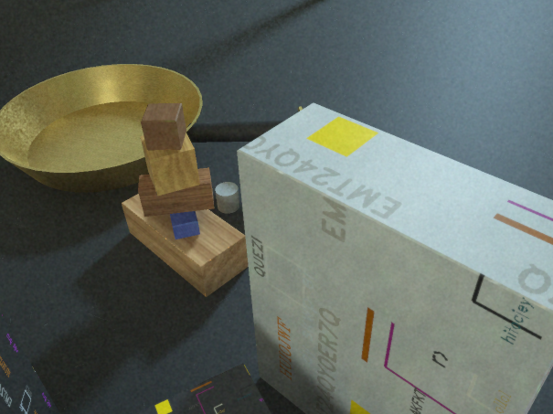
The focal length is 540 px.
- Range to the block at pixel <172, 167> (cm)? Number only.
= 42.9
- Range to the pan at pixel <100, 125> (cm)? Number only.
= 67.8
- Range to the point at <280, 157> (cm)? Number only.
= 26.3
